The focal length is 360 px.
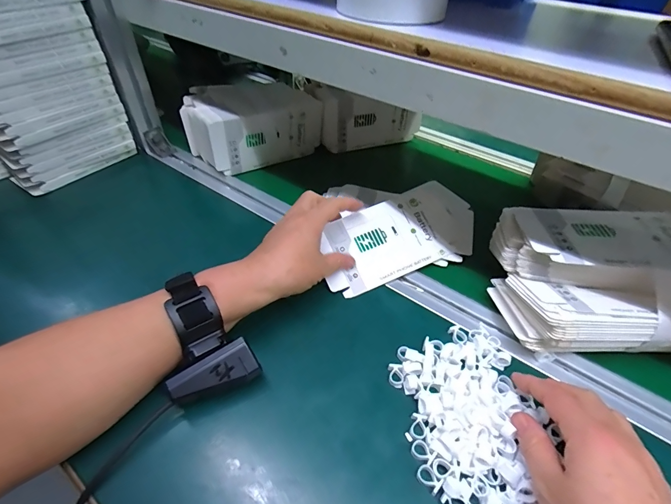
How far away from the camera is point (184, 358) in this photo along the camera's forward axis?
0.935 feet

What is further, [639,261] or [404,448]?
[639,261]

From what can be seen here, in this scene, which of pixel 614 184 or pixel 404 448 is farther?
pixel 614 184

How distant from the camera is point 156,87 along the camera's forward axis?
88.8 centimetres

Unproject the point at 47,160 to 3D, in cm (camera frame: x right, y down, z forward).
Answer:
(-38.5, -12.2, 47.7)

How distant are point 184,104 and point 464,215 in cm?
43.4

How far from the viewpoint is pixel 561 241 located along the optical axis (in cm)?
33.4

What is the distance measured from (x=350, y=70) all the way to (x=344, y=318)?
9.25 inches

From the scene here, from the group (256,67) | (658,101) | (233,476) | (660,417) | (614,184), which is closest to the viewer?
(658,101)

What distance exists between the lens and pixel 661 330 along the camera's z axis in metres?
0.30

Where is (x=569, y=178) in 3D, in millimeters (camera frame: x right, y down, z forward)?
(287, -90, 437)

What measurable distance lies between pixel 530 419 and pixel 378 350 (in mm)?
132

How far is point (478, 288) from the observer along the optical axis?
41.4 cm

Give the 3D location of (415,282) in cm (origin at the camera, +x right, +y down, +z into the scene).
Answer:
(9.0, 3.4, 40.5)

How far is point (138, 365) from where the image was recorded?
0.27 meters

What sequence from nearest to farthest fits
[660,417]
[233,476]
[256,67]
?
[233,476] → [660,417] → [256,67]

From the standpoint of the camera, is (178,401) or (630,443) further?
(178,401)

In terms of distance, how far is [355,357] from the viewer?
1.091 feet

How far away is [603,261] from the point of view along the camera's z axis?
31.1cm

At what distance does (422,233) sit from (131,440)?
339mm

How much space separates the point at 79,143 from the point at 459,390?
567 mm

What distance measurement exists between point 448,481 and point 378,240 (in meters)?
0.24

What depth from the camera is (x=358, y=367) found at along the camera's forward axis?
325 mm
